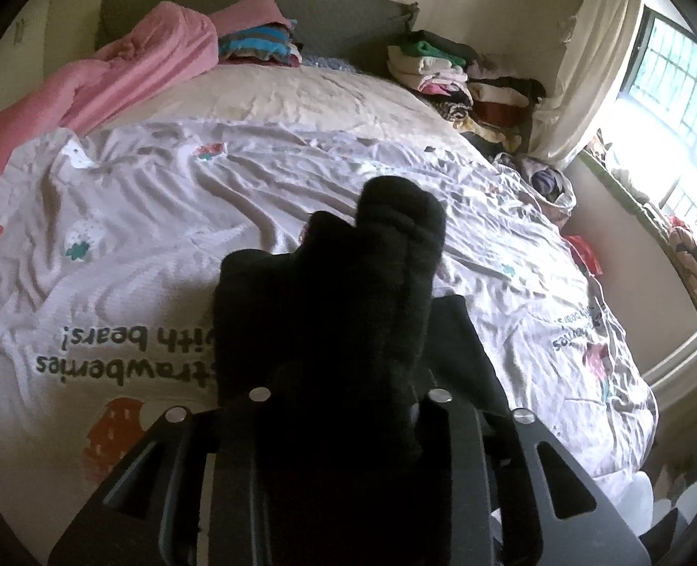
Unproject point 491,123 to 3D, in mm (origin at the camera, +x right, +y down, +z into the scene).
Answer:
(869, -961, 1338)

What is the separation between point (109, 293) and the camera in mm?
190

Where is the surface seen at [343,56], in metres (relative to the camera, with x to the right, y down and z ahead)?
(-0.031, -1.410, 1.337)

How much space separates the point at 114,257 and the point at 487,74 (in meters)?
1.90

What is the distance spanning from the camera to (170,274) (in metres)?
0.23

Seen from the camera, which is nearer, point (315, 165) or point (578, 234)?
point (315, 165)

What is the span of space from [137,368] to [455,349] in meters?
0.27

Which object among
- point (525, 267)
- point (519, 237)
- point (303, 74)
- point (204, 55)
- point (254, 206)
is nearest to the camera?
point (254, 206)

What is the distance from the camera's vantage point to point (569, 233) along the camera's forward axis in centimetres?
127.1

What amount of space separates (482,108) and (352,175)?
1.43 metres

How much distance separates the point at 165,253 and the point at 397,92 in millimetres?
1313

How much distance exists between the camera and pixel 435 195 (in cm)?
46.0

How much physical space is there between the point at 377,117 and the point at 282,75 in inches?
21.57

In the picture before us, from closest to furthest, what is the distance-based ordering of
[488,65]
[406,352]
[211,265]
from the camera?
[406,352] → [211,265] → [488,65]

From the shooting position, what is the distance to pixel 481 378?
0.21 metres

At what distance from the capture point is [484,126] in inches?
52.77

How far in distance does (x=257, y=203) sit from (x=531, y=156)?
5.697ft

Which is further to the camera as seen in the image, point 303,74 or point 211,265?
point 303,74

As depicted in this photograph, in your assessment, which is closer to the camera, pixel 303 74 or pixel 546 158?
pixel 303 74

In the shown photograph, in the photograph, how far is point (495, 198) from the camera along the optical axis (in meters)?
0.54

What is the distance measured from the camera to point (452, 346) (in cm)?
23.4

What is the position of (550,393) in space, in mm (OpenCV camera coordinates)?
(236, 132, 248)

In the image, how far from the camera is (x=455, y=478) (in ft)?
0.15
